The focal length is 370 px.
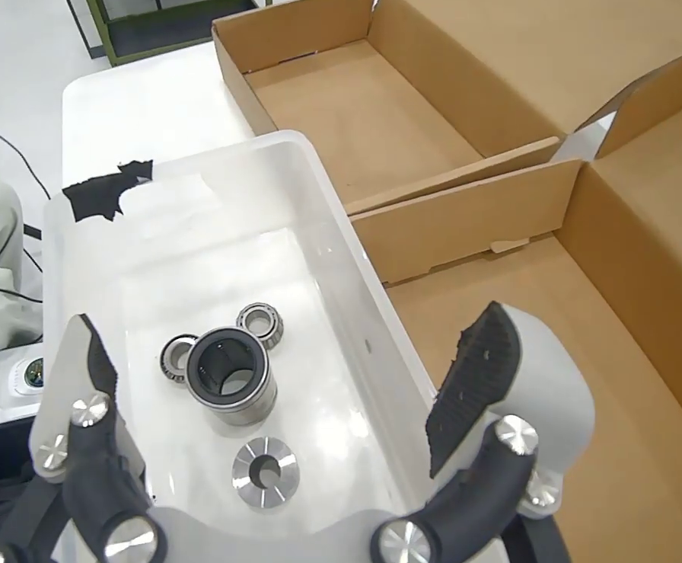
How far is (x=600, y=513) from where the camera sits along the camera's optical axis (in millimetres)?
242

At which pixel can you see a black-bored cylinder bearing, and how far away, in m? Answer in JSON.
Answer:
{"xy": [230, 375], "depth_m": 0.242}

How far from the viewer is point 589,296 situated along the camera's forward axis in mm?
316

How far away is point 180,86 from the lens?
44.8cm

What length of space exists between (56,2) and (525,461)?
2804 millimetres

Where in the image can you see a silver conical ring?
[266,472]

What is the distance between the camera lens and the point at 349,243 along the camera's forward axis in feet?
0.73

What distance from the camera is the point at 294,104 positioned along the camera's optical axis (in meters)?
0.43

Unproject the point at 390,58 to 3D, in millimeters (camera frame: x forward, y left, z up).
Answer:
(468, -60, 276)

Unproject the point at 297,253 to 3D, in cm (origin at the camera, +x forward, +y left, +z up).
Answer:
(32.8, 4.1, 2.5)

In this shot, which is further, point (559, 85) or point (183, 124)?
point (183, 124)

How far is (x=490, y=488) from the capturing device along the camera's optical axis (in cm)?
7.1

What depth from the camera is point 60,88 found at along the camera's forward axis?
1375mm

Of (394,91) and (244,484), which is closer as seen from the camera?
(244,484)

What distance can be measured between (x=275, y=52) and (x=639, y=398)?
508 mm

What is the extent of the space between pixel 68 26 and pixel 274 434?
236.8 centimetres

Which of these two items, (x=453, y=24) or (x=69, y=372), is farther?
(x=453, y=24)

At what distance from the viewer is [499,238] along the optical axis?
326 mm

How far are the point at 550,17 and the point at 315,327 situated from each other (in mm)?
384
